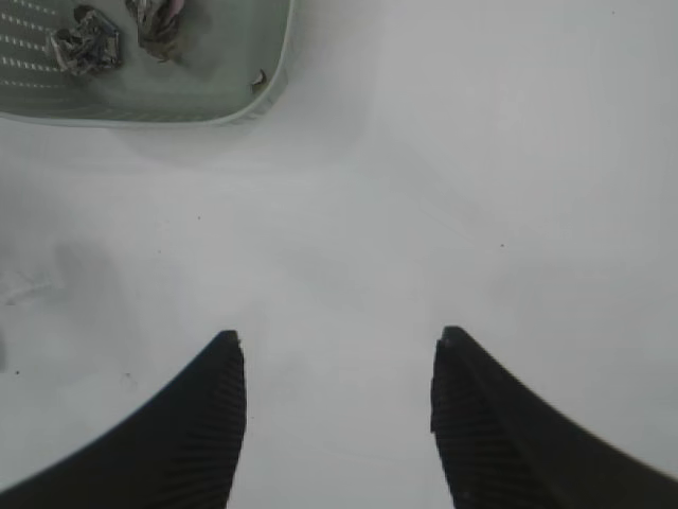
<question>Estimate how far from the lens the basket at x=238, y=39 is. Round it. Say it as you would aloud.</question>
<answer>Thirty centimetres.</answer>
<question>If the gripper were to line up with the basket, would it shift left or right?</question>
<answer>Left.</answer>
